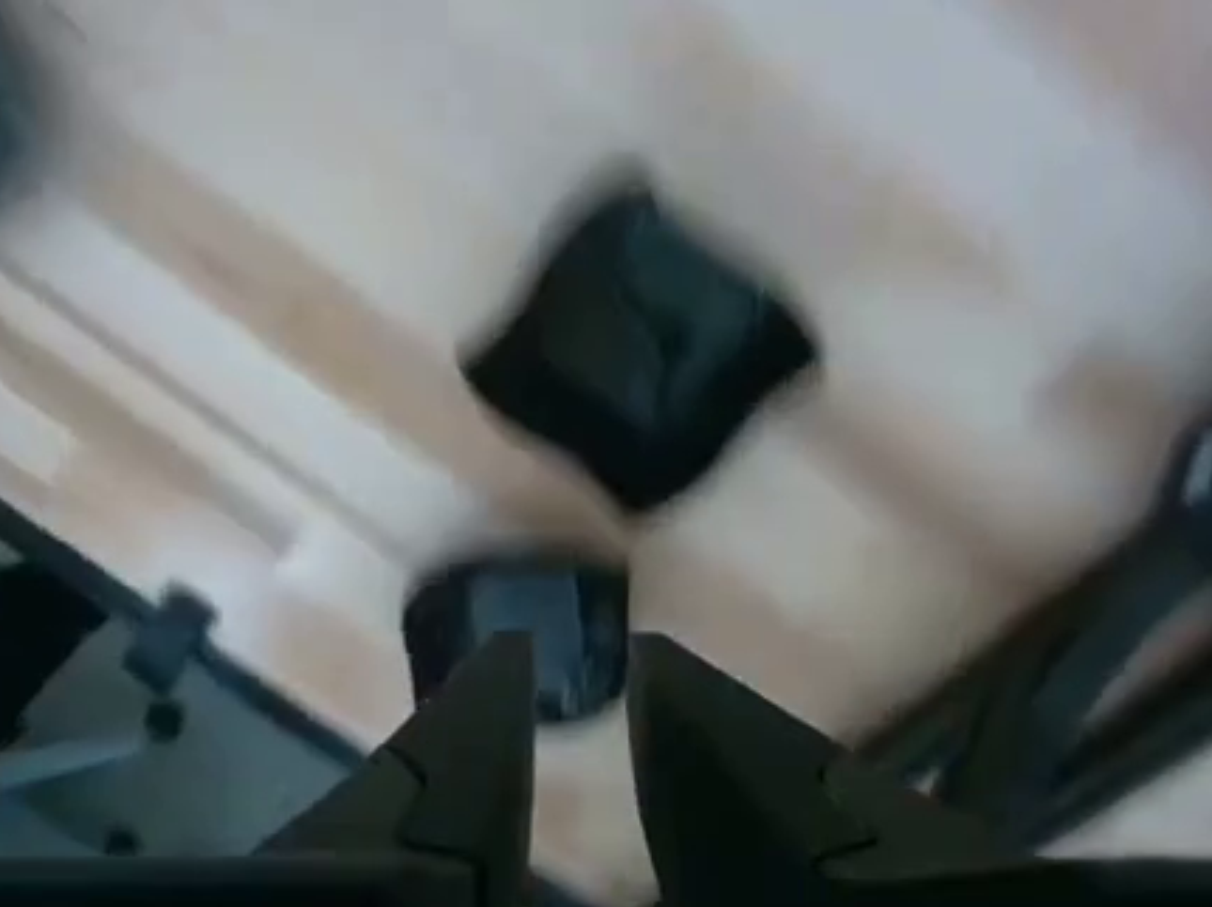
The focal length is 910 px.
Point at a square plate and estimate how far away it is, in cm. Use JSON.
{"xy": [641, 345], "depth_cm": 29.2}
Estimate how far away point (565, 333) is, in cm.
29.4
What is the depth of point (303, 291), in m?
0.34
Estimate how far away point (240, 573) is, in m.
0.39
